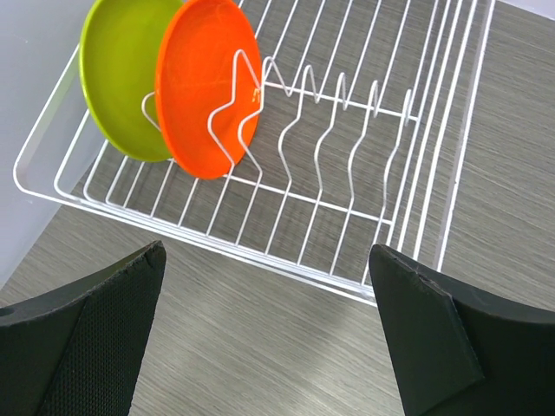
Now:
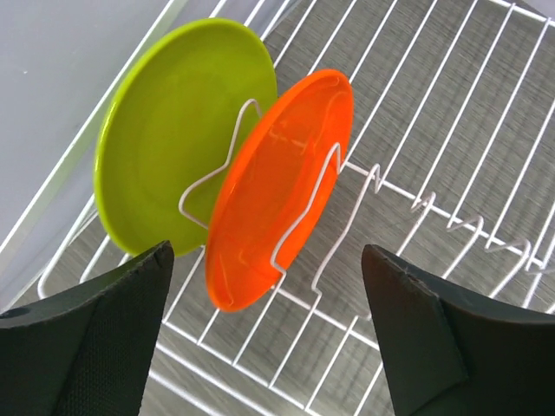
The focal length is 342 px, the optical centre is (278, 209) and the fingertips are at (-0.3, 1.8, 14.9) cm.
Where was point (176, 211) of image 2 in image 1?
[141, 113]
